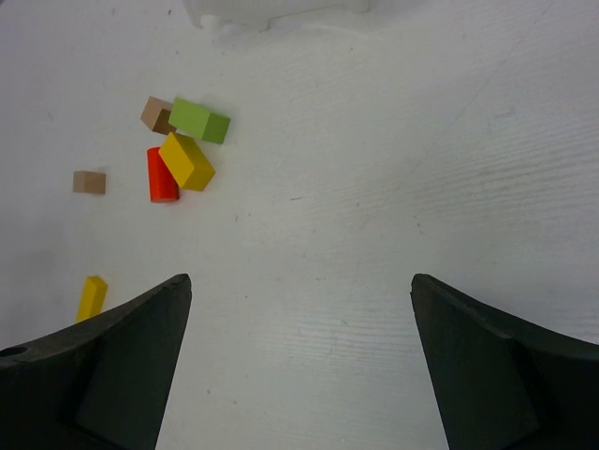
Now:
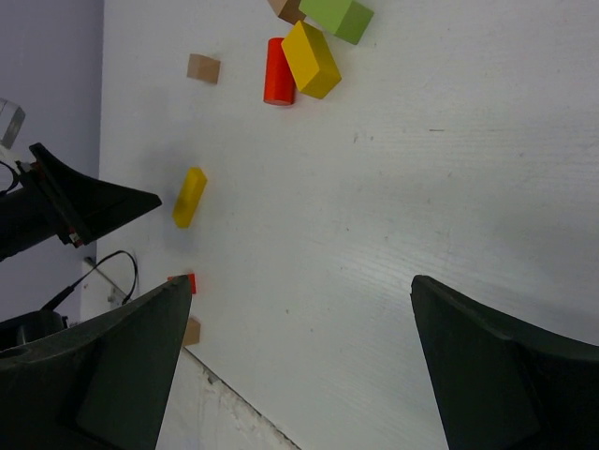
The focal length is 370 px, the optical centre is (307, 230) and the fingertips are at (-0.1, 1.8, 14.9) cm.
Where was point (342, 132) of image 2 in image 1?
[224, 215]
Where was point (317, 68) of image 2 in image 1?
[192, 167]
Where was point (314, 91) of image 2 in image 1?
[194, 185]
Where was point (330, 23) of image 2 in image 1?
[197, 131]
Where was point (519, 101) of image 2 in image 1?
[346, 167]
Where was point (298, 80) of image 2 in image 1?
[178, 179]
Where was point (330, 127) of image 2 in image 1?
[214, 212]
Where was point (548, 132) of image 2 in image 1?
[370, 185]
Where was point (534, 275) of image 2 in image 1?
[391, 292]
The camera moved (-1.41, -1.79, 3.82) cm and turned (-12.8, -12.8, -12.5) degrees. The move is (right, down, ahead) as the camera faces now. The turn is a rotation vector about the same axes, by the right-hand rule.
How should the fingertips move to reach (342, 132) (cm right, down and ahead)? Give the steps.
Match in image 1: (224, 215)
Lens distortion: small
With the camera's turn undone = (224, 215) rotated by (12.8, 12.8, 12.5) degrees = (321, 123)
Disparity in x = 321 − 342 = -21 px
Pixels from centre = 321 − 307 = 14 px
Depth = (focal length × move right − pixels from centre × move ahead) / disparity = (370 × (-1.41) − 14 × 3.82) / (-21) = (-521.7 − 53.48) / (-21) = -575.18 / (-21) = 27.4 cm
Right of the camera = (x − centre x) × depth / focal length = (342 − 307) × 27.4 / 370 = 2.6 cm
Down from the camera = (y − centre y) × depth / focal length = (132 − 230) × 27.4 / 370 = -7.3 cm
From the fingertips = (right, down, depth) − fingertips = (2.6, -7.3, 27.4) − (-0.1, 1.8, 14.9) = (2.7, -9.1, 12.5) cm
Between the fingers? no
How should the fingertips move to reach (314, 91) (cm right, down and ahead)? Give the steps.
Match in image 1: (194, 185)
Lens distortion: small
With the camera's turn undone = (194, 185) rotated by (12.8, 12.8, 12.5) degrees = (297, 86)
Disparity in x = 297 − 314 = -17 px
Pixels from centre = 297 − 307 = -10 px
Depth = (focal length × move right − pixels from centre × move ahead) / disparity = (370 × (-1.41) − (-10) × 3.82) / (-17) = (-521.7 − (-38.2)) / (-17) = -483.5 / (-17) = 28.4 cm
Right of the camera = (x − centre x) × depth / focal length = (314 − 307) × 28.4 / 370 = 0.5 cm
Down from the camera = (y − centre y) × depth / focal length = (91 − 230) × 28.4 / 370 = -10.7 cm
From the fingertips = (right, down, depth) − fingertips = (0.5, -10.7, 28.4) − (-0.1, 1.8, 14.9) = (0.6, -12.5, 13.5) cm
Between the fingers? no
